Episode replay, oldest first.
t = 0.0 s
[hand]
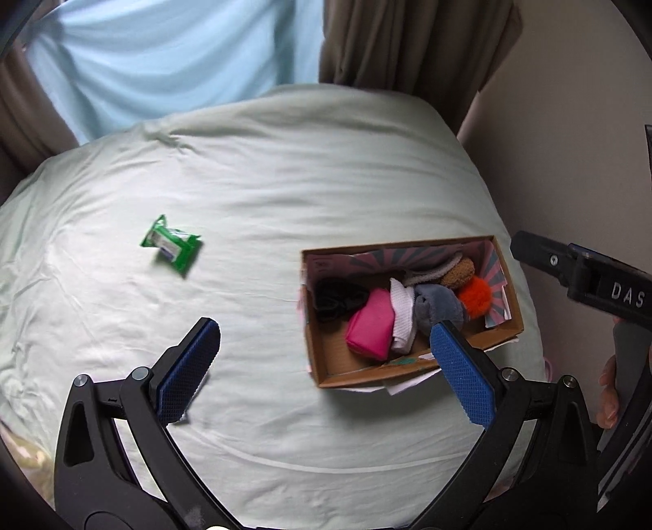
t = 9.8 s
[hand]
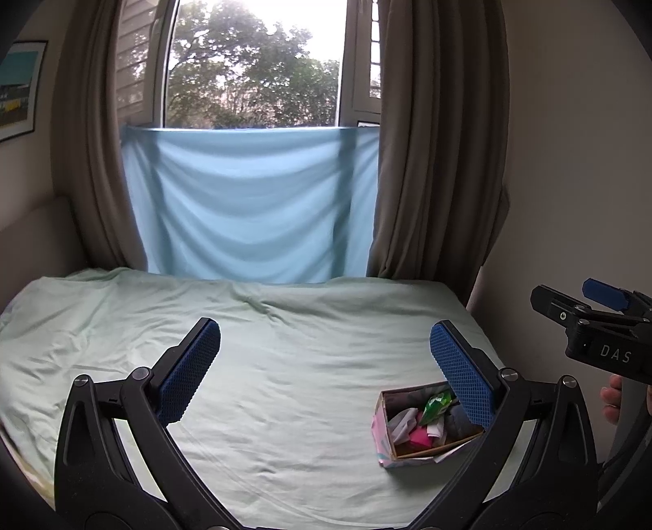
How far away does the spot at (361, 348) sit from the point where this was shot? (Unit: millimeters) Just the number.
721
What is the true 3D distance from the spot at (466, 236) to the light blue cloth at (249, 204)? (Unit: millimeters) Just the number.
990
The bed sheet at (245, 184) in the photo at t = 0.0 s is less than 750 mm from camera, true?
Yes.
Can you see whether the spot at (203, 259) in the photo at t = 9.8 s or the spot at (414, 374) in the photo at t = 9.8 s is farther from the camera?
spot at (203, 259) in the photo at t = 9.8 s
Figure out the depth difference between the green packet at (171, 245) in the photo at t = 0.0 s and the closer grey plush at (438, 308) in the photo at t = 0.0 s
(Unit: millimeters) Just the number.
59
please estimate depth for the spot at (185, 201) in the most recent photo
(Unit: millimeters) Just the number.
1041
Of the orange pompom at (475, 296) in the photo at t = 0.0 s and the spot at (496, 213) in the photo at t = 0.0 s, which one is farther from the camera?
spot at (496, 213) in the photo at t = 0.0 s
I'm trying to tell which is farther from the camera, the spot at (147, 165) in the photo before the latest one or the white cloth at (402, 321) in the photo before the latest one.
spot at (147, 165) in the photo before the latest one
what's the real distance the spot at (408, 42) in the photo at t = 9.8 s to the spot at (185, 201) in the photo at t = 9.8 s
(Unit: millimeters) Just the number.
1154
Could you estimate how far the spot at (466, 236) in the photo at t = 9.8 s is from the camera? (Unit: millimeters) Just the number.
1009
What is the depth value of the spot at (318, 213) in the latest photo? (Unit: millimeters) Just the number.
1122
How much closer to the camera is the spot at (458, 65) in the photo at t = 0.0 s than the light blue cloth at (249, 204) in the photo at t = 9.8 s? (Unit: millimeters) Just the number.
499
